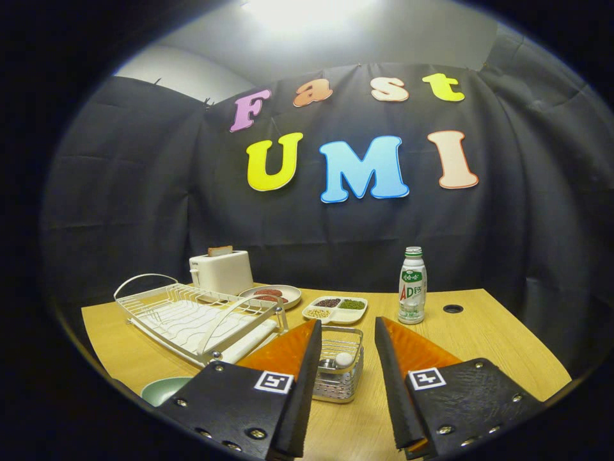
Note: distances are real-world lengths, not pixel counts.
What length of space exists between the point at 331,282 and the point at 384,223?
0.322m

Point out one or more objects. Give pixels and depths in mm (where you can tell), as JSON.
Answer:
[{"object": "pale green plate", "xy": [165, 388]}, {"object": "spoon", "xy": [343, 358]}, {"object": "small bottle", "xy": [412, 286], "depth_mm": 357}, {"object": "white toaster", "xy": [221, 271], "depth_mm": 607}, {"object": "small wire basket", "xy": [338, 383]}, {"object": "white wire dish rack", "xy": [192, 317]}]

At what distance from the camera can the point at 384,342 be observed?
0.098 meters

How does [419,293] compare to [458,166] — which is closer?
[419,293]

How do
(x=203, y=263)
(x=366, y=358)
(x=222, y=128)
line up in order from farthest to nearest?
1. (x=222, y=128)
2. (x=203, y=263)
3. (x=366, y=358)

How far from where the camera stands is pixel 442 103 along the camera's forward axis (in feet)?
1.930

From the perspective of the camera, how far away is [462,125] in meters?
0.559

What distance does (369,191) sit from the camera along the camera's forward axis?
71.4 cm

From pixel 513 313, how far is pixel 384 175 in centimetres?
80.1

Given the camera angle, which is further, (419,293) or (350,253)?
(350,253)

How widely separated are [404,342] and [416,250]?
0.322m

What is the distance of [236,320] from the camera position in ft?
1.408

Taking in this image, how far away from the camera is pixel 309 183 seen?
80.2 centimetres

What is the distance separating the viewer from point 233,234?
3.090ft

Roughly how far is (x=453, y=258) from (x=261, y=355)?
721mm

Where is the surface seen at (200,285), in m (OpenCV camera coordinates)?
(-0.335, 0.184, 0.564)

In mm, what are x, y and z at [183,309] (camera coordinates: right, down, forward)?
(-369, 246, 487)

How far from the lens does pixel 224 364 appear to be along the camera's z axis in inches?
2.82
